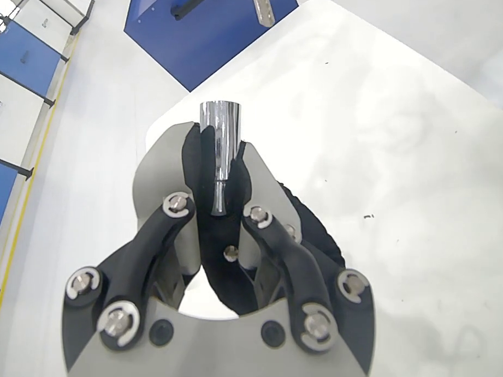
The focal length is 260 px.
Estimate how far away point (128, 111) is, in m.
2.352
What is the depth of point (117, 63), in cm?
315.3
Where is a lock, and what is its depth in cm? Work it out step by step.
Position in the image: (219, 140)
Edge pixels: (220, 100), (220, 215)
Span in the image = 215 - 100 = 115 px
Real span ≈ 4.9 cm
Distance = focal length * real span / span in the image = 260 * 4.9 / 115 = 11.1 cm
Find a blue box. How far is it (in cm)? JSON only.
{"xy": [190, 4], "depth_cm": 62.7}
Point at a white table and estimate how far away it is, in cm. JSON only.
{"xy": [378, 120], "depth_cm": 39.2}
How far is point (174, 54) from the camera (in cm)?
74.2
